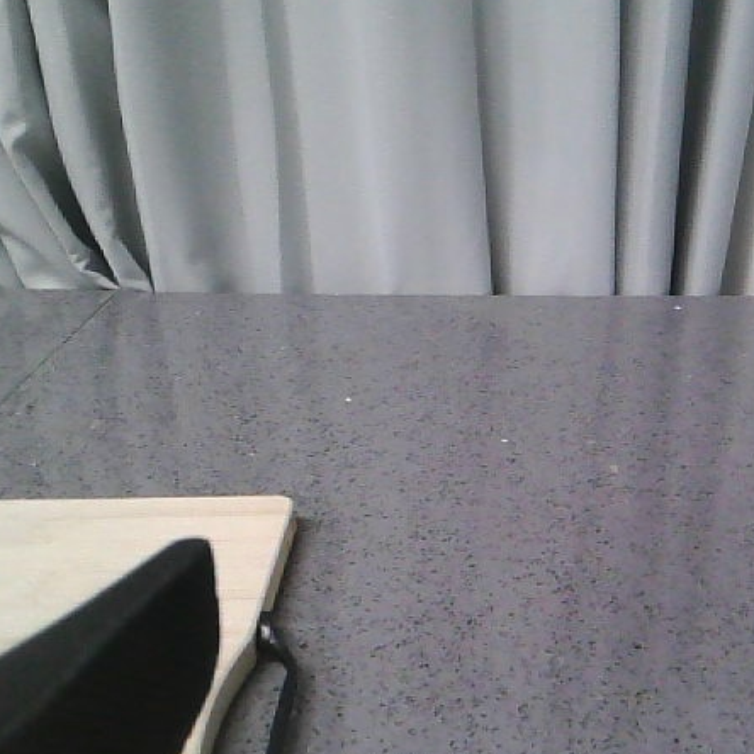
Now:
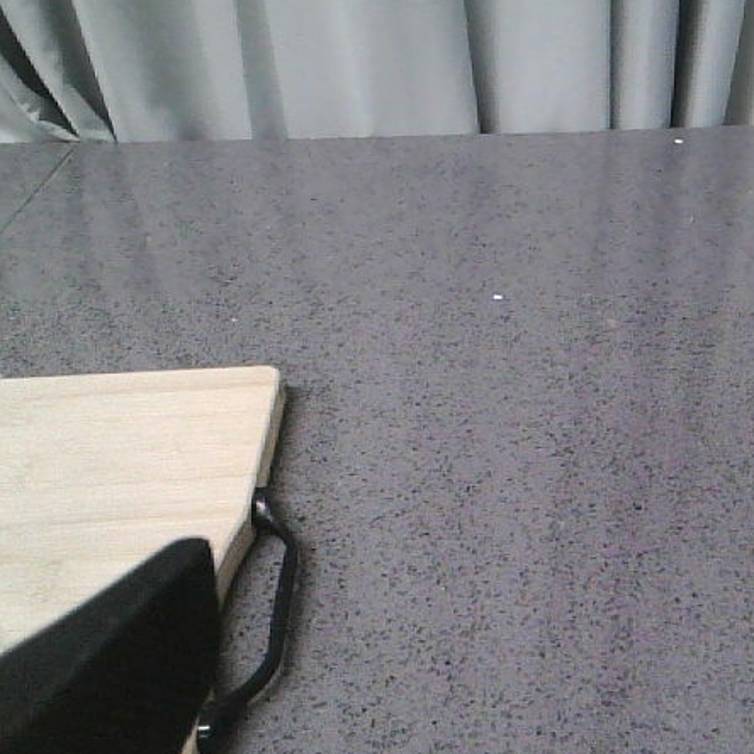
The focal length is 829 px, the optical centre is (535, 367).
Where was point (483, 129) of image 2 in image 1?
[495, 291]
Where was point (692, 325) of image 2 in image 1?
[691, 473]
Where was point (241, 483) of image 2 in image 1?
[248, 606]
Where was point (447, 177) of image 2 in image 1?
[461, 331]
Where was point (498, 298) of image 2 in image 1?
[505, 441]
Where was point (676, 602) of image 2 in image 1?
[675, 742]
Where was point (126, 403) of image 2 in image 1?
[143, 526]
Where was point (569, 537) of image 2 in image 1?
[569, 673]
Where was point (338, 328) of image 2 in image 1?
[351, 465]
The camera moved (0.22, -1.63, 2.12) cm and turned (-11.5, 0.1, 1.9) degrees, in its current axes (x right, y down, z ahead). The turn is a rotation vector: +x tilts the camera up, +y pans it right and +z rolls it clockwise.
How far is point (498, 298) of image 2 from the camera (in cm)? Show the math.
Same point in image 1: (505, 441)
Lens distortion: small
Corrected for the turn = (505, 441) rotated by (11.5, -0.1, -1.9) degrees = (503, 275)
Disparity in y = 275 - 298 = -23 px
Pixels from centre = 275 - 367 = -92 px
Depth = (focal length * move down - pixels from centre * move ahead) / disparity = (829 * (-1.63) - (-92) * 2.12) / (-23) = (-1351.27 - (-195.04)) / (-23) = -1156.23 / (-23) = 50.3 cm
